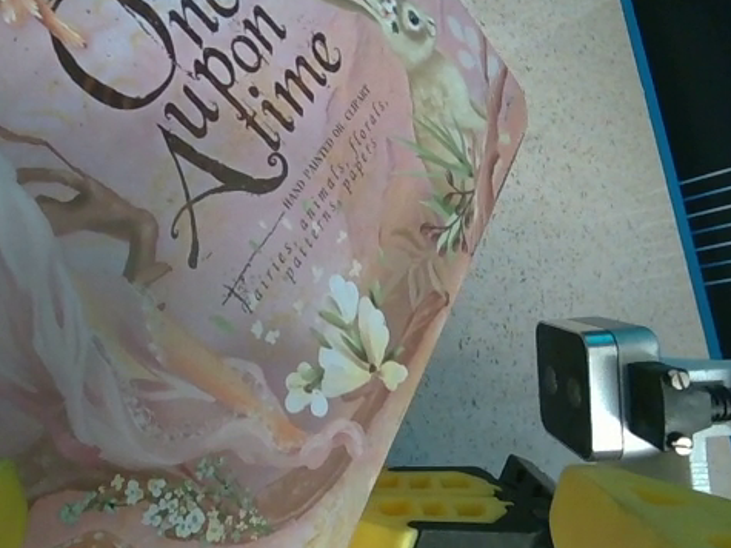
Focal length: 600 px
How much higher or lower than the tool line is the pink tin at pixel (170, 214), as seen by the wrist camera, in m? Positive means up.
Answer:
0.028
left shift needed to align gripper with the pink tin at pixel (170, 214)? Write 1 for yes and 0 for no.
Answer:
1
Checking: how far is the pink tin at pixel (170, 214) from my camera right now, in m?
Answer:
0.123
